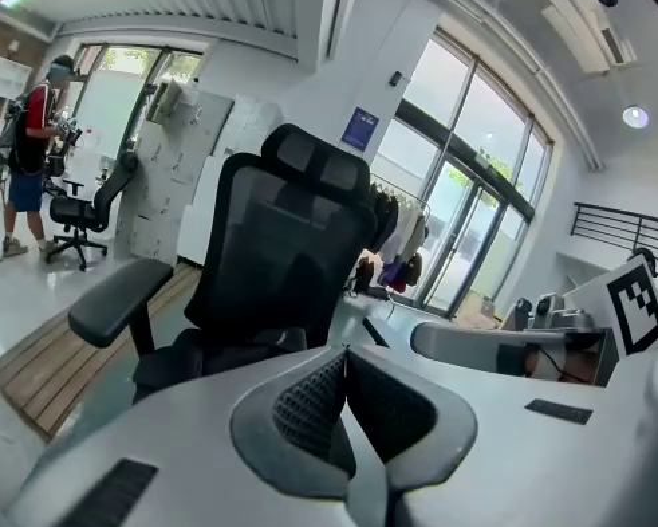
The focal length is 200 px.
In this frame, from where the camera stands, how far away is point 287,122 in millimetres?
1956

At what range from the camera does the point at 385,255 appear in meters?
2.453

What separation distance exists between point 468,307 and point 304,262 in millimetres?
3609

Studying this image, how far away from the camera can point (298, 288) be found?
66.1 centimetres

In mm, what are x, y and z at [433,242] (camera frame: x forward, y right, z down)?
(2944, 1651, -329)

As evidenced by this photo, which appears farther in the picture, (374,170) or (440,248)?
(440,248)

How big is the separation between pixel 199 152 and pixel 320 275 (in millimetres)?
1829

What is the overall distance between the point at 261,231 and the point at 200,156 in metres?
1.649

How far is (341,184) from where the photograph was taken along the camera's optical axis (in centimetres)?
64.1

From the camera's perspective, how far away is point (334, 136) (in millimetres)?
2060

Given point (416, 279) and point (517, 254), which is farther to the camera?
point (517, 254)

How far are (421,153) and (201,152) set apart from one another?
272.2 centimetres

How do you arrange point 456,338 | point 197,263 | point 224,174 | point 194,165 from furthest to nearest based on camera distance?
point 197,263 → point 194,165 → point 224,174 → point 456,338

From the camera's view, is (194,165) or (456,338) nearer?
(456,338)

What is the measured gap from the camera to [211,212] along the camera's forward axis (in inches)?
68.35

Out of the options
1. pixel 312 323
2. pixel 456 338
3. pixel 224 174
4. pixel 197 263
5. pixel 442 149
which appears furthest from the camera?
pixel 442 149

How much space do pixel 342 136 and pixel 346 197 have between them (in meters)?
1.884

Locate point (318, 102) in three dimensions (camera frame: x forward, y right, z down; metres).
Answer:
(1.920, -0.151, -1.830)

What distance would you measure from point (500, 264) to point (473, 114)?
9.410 ft

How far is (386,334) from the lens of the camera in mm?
497

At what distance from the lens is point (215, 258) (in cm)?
57.2

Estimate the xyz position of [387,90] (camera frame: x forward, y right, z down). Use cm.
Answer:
(192.5, 69.3, -212.2)

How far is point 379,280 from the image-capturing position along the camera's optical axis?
2743 mm
